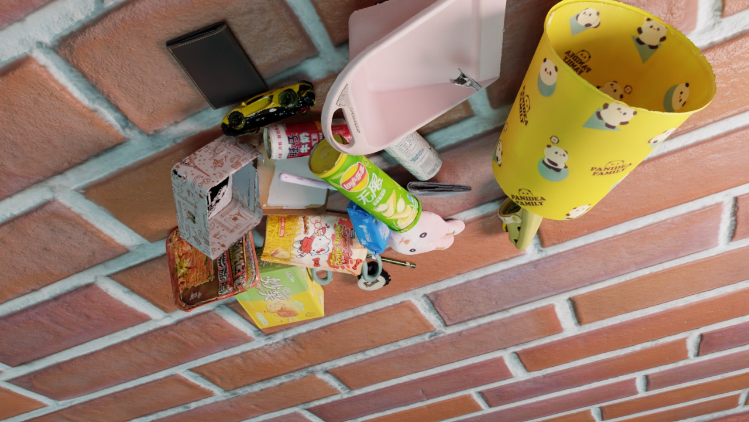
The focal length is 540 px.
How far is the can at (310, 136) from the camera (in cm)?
84.0
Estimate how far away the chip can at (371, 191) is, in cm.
86.3
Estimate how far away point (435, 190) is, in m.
0.967
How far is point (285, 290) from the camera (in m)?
1.122
